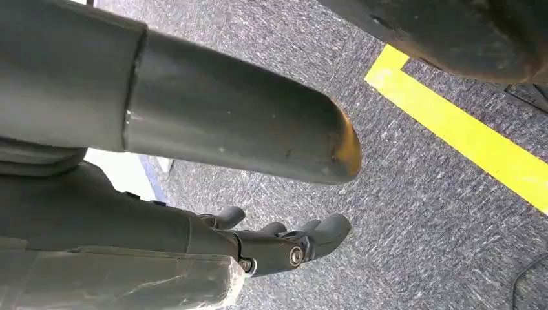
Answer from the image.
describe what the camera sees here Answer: Dark robotic fingers, some with worn tips, hang over a speckled grey carpet with a strip of yellow tape on it.
How far is the carpet floor @ (419,194) from the point at (427,216) in cm? Answer: 4.4
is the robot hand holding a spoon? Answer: no, no spoon in view
Of the two, the point at (341,43) and the point at (509,170), which one is farther back? Answer: point at (341,43)
quick check: the point at (292,129) or the carpet floor @ (419,194) closer to cam? Answer: point at (292,129)
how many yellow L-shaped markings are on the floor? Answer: just one
